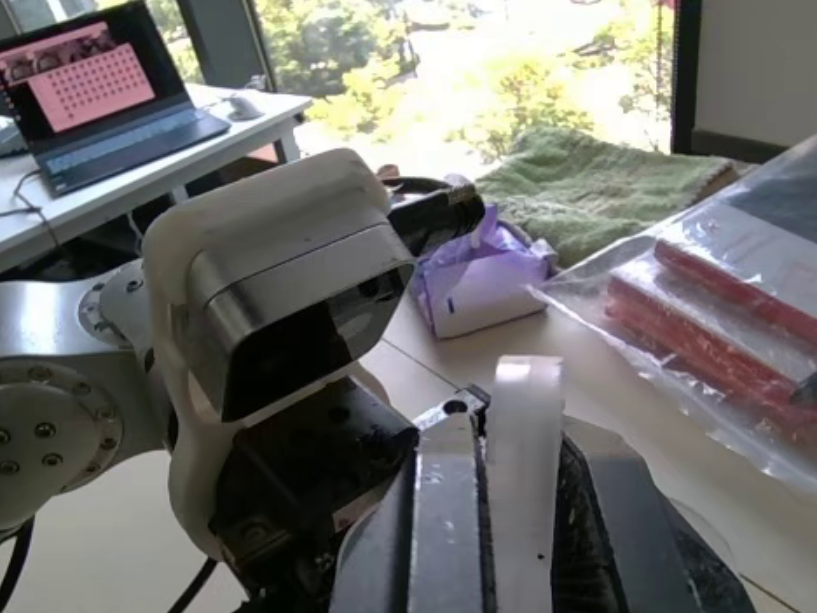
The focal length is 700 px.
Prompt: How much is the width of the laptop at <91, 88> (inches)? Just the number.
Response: 9.6

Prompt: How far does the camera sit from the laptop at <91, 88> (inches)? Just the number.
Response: 40.2

